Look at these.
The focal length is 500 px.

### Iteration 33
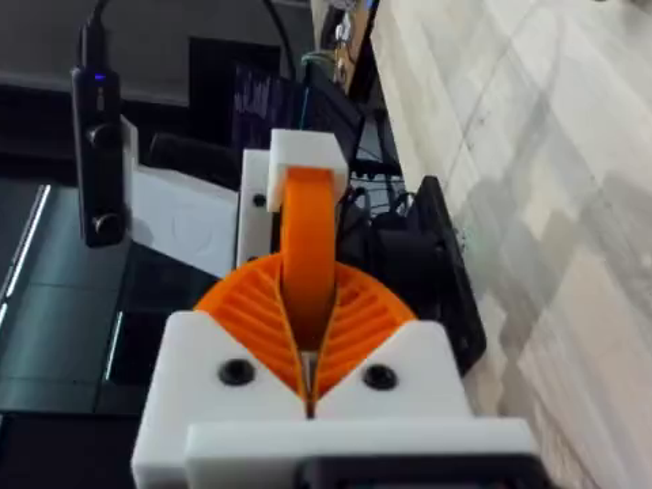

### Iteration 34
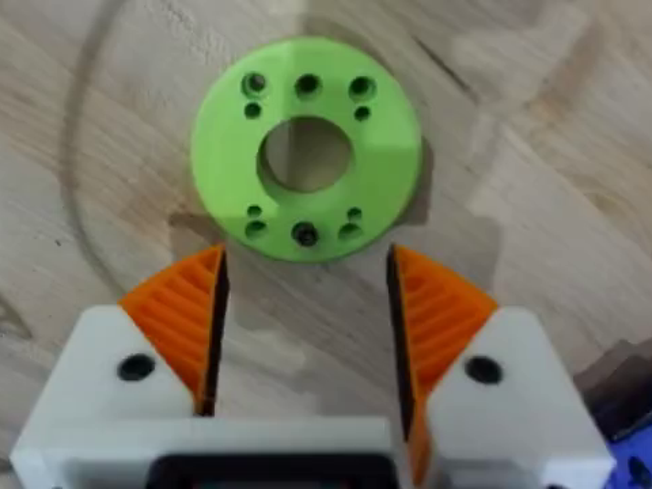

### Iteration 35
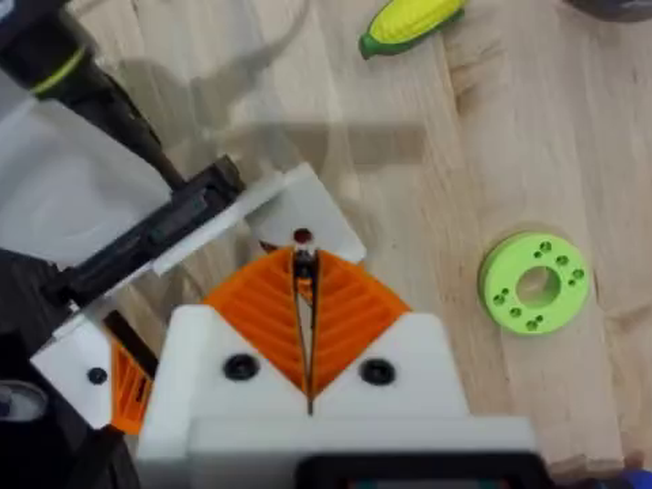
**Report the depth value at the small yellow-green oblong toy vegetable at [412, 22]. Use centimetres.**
around 36 cm

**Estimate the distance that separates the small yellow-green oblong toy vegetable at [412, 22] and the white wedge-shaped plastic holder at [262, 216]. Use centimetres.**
around 22 cm

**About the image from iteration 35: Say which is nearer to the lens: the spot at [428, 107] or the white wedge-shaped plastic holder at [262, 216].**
the white wedge-shaped plastic holder at [262, 216]

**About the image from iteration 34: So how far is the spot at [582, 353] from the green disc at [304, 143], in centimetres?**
around 18 cm

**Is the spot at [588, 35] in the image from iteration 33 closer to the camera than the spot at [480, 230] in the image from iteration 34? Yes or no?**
no

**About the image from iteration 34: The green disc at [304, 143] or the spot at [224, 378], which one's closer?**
the green disc at [304, 143]

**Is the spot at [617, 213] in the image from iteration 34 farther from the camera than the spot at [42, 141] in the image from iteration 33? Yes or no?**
no

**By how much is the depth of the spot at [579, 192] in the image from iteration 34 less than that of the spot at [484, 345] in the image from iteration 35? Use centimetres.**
24 cm

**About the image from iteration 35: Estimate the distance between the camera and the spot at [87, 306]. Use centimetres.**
around 25 cm

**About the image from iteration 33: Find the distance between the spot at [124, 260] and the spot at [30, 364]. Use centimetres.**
around 95 cm

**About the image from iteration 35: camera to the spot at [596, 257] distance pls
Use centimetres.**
around 45 cm

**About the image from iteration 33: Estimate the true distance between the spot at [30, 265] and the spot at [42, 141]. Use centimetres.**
around 93 cm

